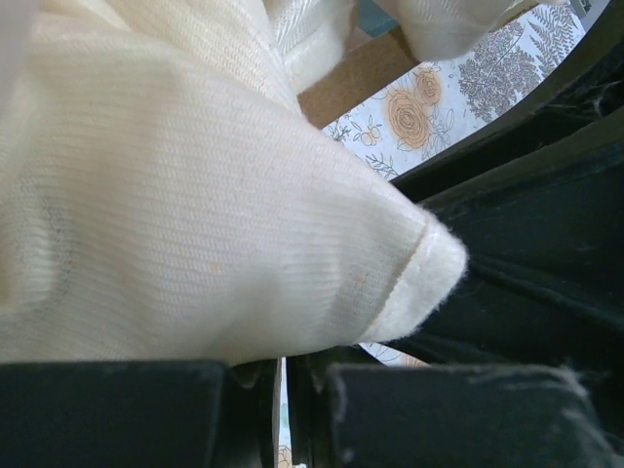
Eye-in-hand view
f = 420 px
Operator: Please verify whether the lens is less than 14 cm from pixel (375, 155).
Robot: no
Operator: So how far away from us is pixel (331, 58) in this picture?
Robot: 9.6 cm
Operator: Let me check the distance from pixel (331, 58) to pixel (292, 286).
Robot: 6.0 cm
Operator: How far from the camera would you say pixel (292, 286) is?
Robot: 6.1 cm
